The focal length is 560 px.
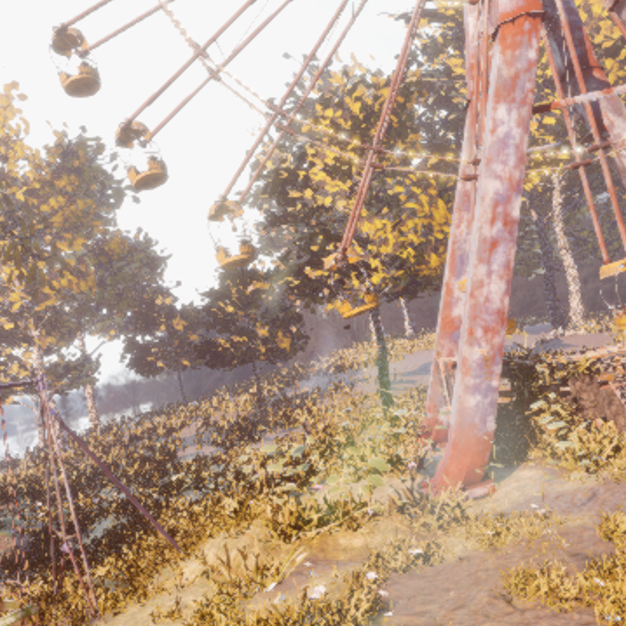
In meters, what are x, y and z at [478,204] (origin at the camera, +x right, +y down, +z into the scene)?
(5.69, -3.71, 19.49)

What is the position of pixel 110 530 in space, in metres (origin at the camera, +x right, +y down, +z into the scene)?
(-7.87, 8.47, 21.33)

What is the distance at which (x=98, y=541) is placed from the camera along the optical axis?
2084 cm

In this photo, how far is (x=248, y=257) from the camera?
2340cm

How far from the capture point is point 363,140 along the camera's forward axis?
108 ft

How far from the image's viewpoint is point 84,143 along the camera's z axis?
47.5m

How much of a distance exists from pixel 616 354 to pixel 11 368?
46228 mm

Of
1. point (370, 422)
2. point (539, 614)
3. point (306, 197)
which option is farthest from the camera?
point (306, 197)

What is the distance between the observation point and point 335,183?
113ft

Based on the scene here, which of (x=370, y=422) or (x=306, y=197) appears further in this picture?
(x=306, y=197)

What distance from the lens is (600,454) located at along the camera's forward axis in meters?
17.3

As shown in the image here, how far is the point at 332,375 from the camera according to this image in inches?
2201

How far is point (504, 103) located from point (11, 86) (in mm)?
46403

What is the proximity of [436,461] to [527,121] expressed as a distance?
1247cm

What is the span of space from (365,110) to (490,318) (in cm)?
1810

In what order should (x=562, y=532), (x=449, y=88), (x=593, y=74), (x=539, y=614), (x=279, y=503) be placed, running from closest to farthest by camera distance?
(x=539, y=614) < (x=562, y=532) < (x=279, y=503) < (x=593, y=74) < (x=449, y=88)

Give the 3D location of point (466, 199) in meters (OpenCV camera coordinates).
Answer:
(6.99, -5.17, 25.84)

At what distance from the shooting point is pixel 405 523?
15.3 metres

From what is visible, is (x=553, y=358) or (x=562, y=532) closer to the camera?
(x=562, y=532)

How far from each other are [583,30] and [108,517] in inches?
1185

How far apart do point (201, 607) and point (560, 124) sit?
5039 centimetres

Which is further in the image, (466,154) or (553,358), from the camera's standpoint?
(466,154)

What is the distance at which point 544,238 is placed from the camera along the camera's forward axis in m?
55.7
